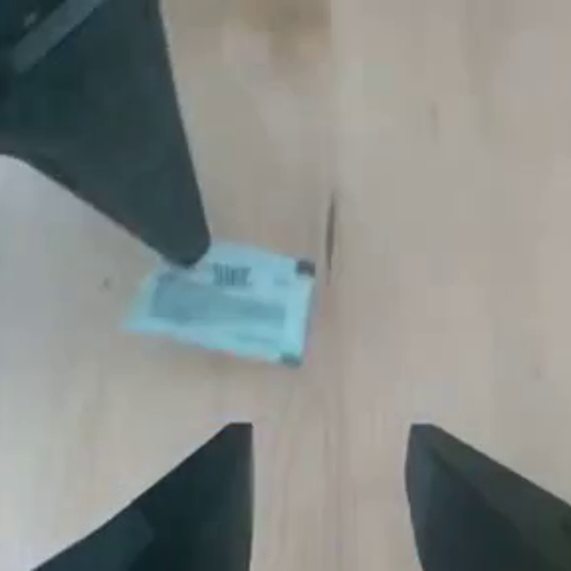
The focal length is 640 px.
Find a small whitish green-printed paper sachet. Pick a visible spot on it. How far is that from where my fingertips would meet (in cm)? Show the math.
Where the fingertips would meet: at (331, 461), depth ≈ 10.9 cm
Small whitish green-printed paper sachet: at (230, 306), depth ≈ 21.0 cm
Ahead = object depth - fingertip depth = 21.0 - 10.9 = 10.1 cm
Right of the fingertips ≈ -2.3 cm
Down from the fingertips ≈ -3.4 cm
Distance = sqrt(ahead^2 + right^2 + down^2) = sqrt(10.1^2 + (-2.3)^2 + (-3.4)^2) = 10.9 cm
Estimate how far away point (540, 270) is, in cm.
19.2
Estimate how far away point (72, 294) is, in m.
0.24
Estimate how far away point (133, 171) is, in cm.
16.4
